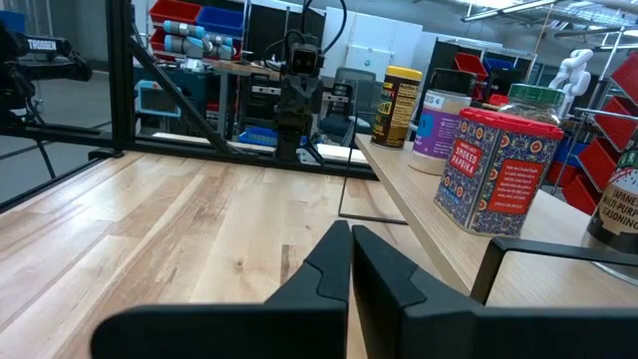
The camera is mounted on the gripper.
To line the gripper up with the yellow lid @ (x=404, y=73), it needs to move 9.8 cm right.
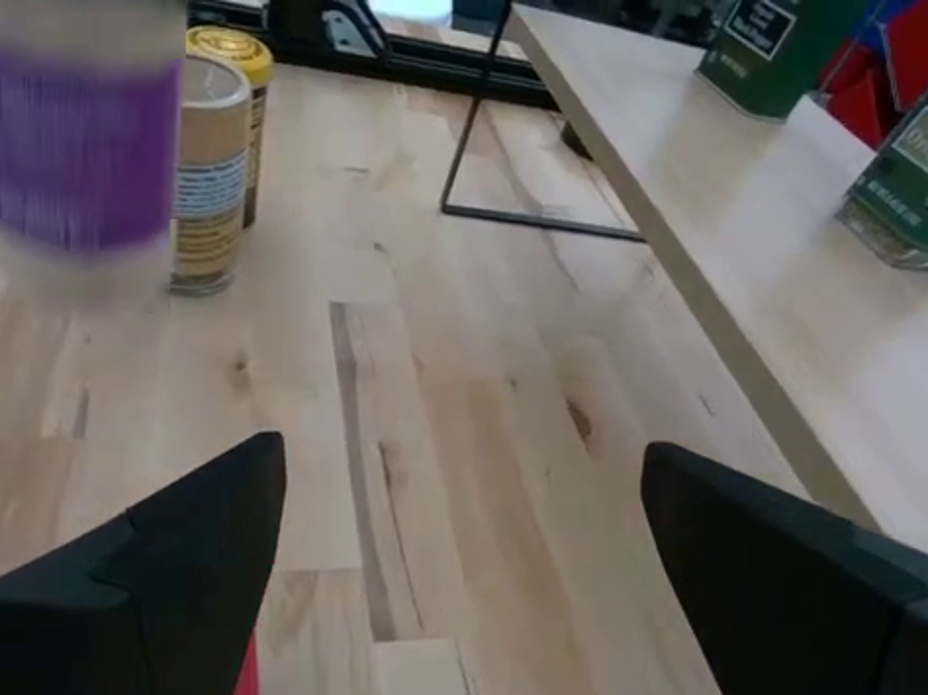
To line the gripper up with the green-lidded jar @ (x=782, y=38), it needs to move 18.0 cm right.
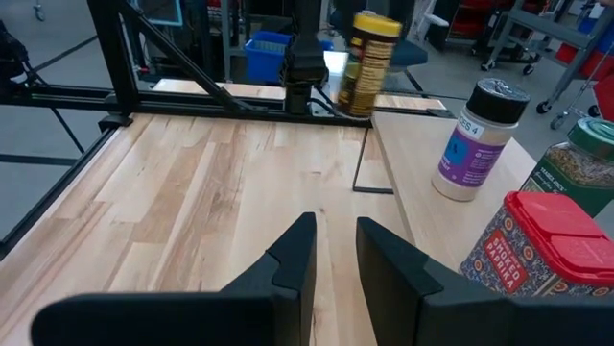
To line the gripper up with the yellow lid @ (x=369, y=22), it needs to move 5.2 cm right.
